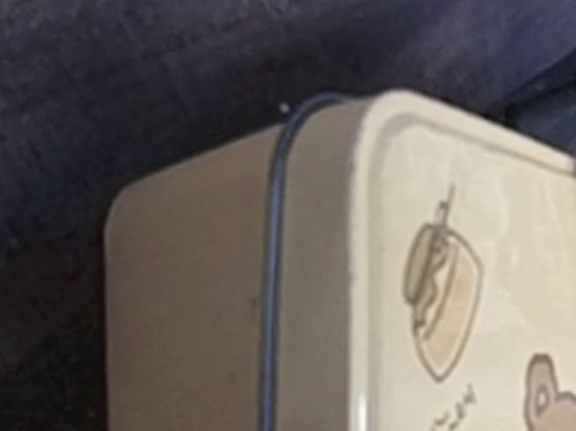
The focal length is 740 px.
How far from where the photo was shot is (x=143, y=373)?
0.373 ft

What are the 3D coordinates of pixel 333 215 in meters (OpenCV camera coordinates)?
(0.006, 0.000, 0.090)

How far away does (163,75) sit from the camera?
0.14 meters

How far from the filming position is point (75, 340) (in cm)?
12.2

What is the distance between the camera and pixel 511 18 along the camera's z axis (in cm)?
23.5

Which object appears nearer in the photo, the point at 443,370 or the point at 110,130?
the point at 443,370

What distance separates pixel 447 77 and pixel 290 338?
0.438ft

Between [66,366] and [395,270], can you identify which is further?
[66,366]

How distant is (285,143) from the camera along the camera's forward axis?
0.10 metres

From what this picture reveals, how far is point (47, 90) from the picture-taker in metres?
0.12

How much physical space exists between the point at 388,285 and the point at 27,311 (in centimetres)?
6.2

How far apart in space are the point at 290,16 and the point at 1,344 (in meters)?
0.10

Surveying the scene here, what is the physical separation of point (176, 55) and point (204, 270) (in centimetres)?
5.7

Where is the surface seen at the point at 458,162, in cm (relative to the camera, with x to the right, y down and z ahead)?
(2.4, -0.8, 10.4)

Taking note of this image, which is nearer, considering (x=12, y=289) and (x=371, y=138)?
(x=371, y=138)

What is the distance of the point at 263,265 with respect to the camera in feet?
0.31

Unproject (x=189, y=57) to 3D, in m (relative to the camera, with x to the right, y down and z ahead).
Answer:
(-0.020, -0.032, 0.146)

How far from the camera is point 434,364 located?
0.10m

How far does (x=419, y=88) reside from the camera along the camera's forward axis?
19.5cm

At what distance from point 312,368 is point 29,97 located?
0.231 feet
